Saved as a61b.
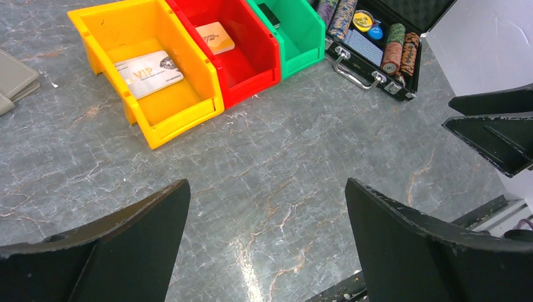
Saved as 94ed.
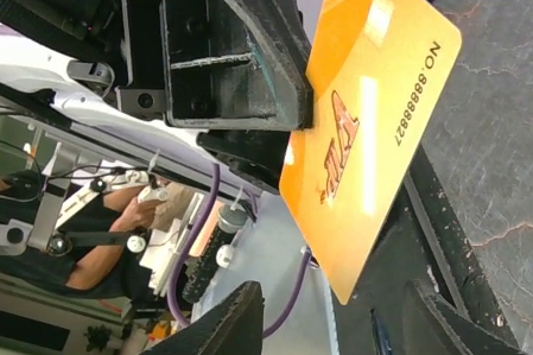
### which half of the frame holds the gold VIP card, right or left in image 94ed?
right

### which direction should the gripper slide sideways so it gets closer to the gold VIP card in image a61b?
left

